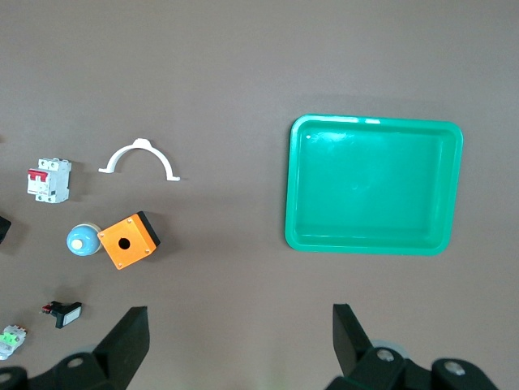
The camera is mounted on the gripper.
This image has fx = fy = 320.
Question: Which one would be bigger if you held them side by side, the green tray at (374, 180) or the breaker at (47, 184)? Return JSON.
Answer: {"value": "green tray"}

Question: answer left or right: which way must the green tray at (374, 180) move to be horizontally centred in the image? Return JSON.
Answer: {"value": "left"}

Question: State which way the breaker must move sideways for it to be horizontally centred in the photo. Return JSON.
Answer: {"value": "right"}

